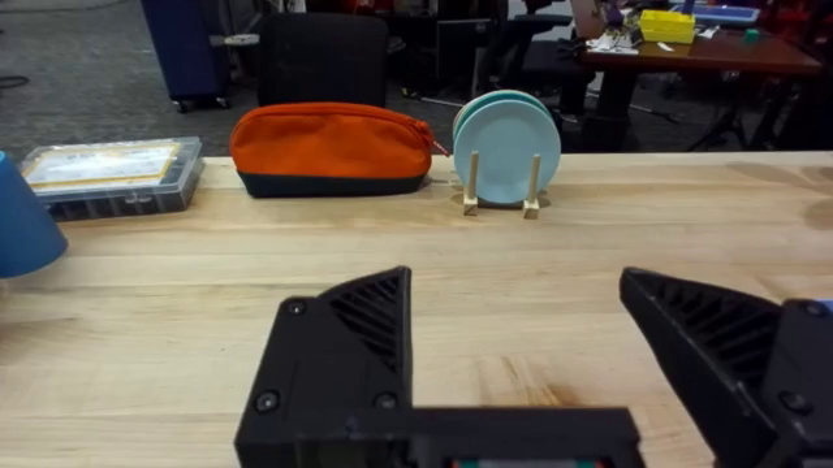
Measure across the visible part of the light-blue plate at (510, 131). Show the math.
Actual size ≈ 11.4 cm
Edges: (459, 175), (555, 127)
Size in pixels = √((555 - 459)² + (175 - 127)²) = 107 px
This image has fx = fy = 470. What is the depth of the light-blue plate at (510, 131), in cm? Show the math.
Depth = focal length · actual size / size in pixels = 470 · 11.4 / 107 = 50.1 cm
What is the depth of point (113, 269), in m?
0.464
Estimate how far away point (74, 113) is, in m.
2.959
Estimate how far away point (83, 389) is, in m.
0.352
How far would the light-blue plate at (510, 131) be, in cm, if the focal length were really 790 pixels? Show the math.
Depth = focal length · actual size / size in pixels = 790 · 11.4 / 107 = 84.2 cm
